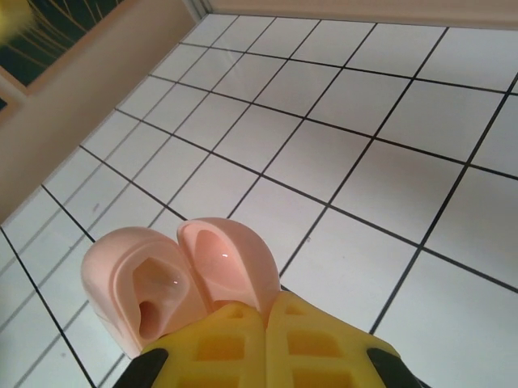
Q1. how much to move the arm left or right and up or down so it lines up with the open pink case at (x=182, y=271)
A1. I'd say 22 mm to the left and 17 mm up.

